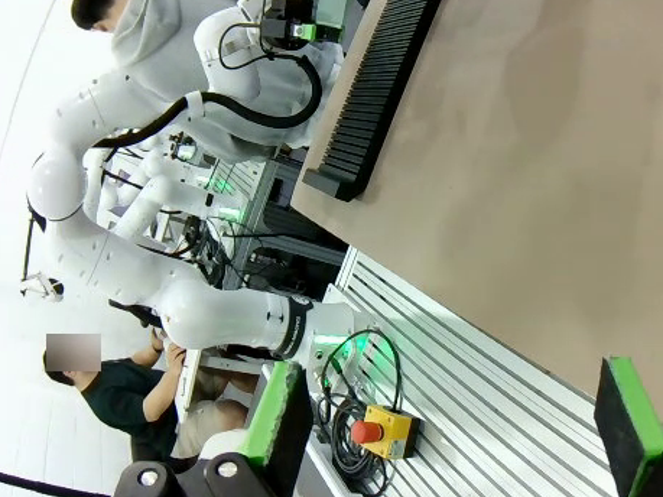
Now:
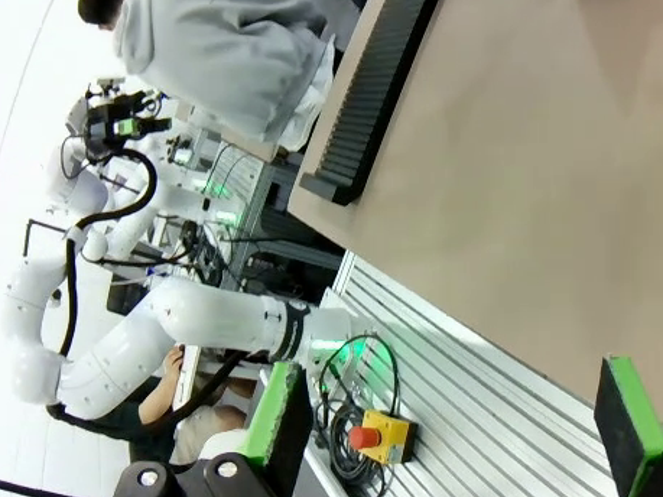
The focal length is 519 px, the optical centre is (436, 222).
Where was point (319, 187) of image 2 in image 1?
[322, 182]
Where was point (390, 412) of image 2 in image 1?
[392, 407]
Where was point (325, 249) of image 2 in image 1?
[328, 244]
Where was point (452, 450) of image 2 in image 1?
[454, 445]
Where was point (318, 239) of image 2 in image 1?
[321, 234]
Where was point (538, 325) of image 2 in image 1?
[541, 321]
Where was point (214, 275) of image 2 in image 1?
[217, 270]
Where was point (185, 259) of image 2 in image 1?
[188, 254]
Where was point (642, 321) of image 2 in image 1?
[645, 317]
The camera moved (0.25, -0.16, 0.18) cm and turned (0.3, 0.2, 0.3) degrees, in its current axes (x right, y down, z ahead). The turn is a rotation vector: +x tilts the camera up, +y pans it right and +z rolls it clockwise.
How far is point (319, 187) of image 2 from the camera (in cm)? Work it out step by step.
In image 1: (322, 182)
Lens distortion: small
With the camera's turn undone = (322, 182) rotated by (-0.3, -0.2, -0.3) degrees = (320, 185)
Shift in y = 185 - 187 = -2 px, too small to triangulate
Depth ~ 90.0 cm
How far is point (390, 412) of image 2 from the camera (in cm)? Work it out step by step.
In image 1: (392, 407)
Lens distortion: too large to triangulate
Depth ~ 86.8 cm
